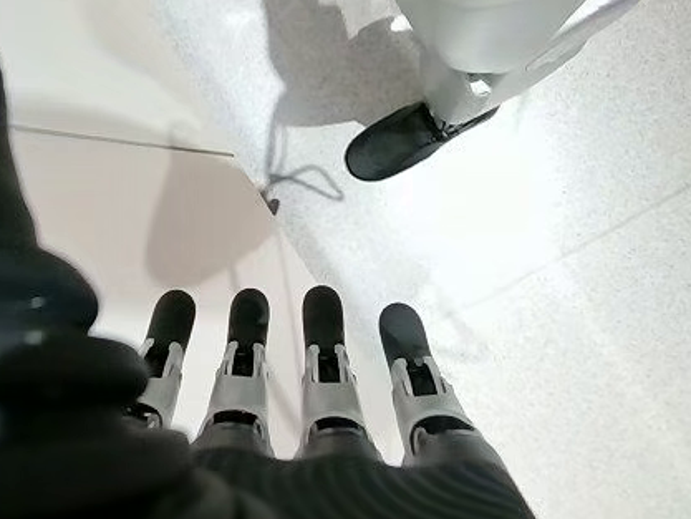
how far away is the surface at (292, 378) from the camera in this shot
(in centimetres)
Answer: 36.8
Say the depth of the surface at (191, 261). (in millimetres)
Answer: 312
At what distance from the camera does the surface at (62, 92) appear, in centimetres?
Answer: 27.0
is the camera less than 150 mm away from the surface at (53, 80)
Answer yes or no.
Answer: No.
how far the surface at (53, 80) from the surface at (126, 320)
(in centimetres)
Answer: 15.1
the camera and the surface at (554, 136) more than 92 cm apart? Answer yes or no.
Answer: No.
